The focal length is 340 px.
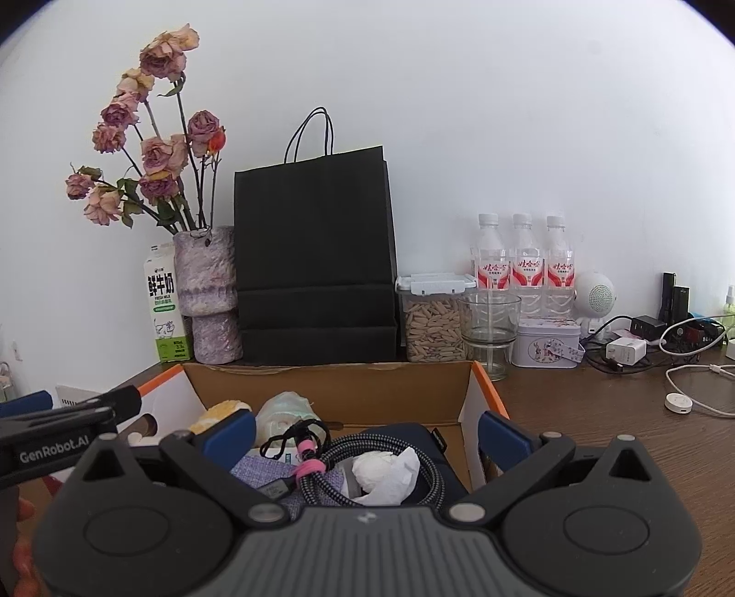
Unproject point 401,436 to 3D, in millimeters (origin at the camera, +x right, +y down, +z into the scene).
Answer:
(26, 80, 254)

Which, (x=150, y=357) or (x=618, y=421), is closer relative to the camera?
(x=618, y=421)

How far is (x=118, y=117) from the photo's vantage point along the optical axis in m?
0.34

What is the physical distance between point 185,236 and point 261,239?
14.2cm

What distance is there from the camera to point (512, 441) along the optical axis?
0.10 metres

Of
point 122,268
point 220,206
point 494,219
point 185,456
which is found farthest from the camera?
point 122,268

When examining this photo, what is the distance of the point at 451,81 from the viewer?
490 millimetres

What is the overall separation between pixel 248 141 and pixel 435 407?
0.59 metres

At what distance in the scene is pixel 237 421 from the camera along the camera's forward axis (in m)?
0.11

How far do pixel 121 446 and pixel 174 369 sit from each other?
0.32m

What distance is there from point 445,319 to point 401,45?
0.53 m

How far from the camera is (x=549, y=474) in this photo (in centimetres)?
6.7

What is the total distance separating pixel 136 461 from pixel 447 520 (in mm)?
76

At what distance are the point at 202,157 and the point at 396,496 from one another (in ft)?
1.73

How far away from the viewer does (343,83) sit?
0.52 m

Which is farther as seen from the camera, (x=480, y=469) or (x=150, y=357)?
(x=150, y=357)

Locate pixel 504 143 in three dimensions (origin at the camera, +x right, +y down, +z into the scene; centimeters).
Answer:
(24.3, -33.8, 50.9)

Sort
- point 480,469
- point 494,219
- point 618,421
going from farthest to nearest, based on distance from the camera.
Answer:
1. point 494,219
2. point 618,421
3. point 480,469

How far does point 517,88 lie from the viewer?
0.47m

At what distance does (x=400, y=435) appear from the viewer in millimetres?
256

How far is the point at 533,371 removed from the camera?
0.46m

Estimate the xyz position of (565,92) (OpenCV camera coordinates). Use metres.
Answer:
(0.380, -0.461, 0.455)

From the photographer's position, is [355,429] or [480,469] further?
[355,429]
